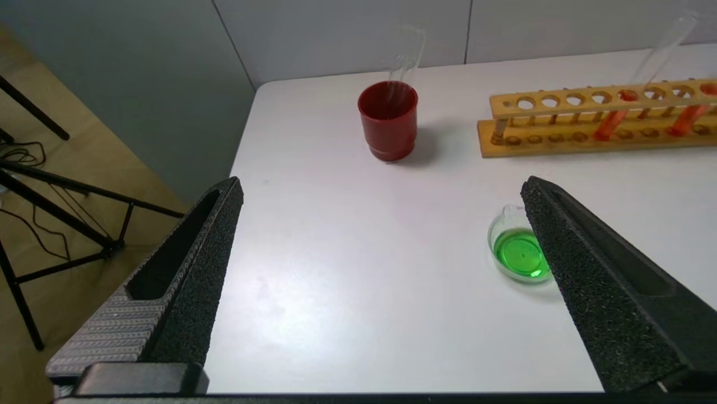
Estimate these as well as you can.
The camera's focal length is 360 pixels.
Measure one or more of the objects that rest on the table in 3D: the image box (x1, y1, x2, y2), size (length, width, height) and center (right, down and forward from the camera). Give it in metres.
dark red cup: [358, 81, 418, 162]; [0.085, 0.078, 0.092]; [0.045, -0.110, 0.524] m

